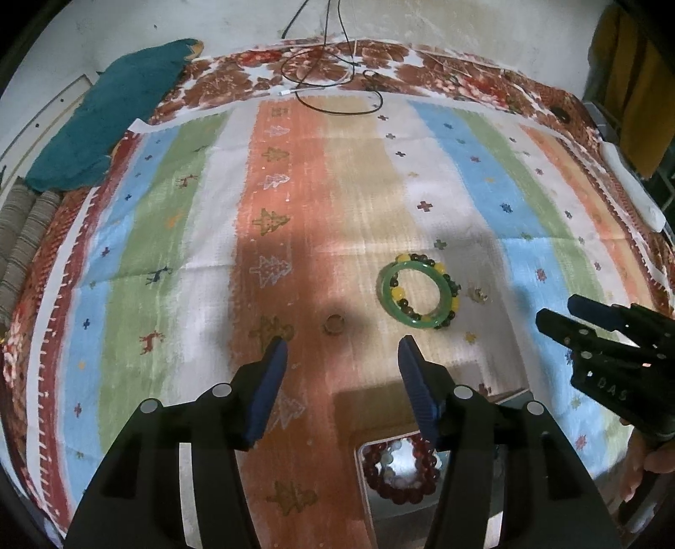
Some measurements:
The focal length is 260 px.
distance camera to the point at (395,78) = 523 mm
the point at (302,214) z distance from camera = 295 mm
the point at (386,366) distance to camera = 220 mm
